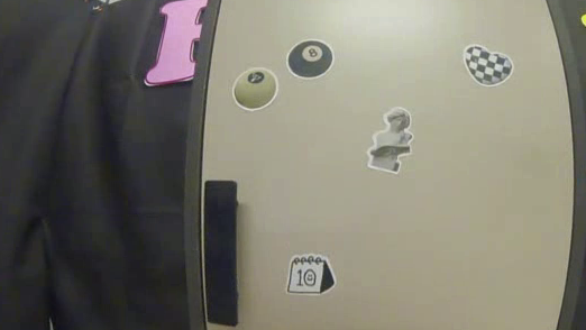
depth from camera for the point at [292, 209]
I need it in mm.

Close to 330 mm.

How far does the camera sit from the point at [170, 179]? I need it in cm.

That's 82.1 cm.

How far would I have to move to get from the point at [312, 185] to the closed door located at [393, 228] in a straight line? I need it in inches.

Best guess: 3.3 in.

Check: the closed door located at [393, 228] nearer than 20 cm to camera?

no

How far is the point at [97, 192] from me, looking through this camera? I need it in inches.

Around 33.5 in.

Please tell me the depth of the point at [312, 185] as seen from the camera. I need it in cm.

Maybe 32.8 cm.

